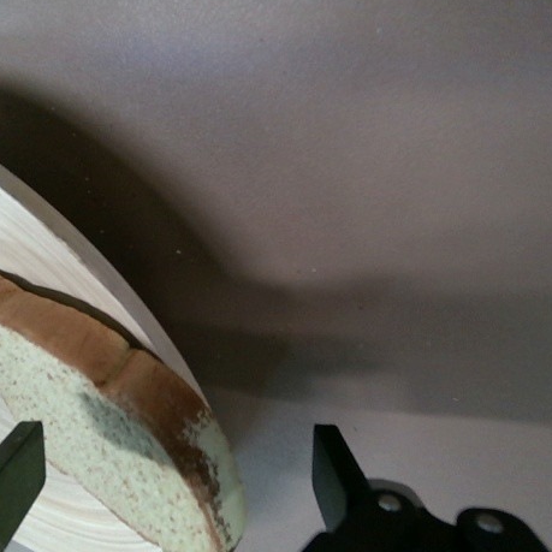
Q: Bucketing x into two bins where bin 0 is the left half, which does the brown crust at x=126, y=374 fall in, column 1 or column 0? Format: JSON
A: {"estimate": "column 0"}
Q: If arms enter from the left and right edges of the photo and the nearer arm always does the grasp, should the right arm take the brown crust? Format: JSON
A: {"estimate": "no"}
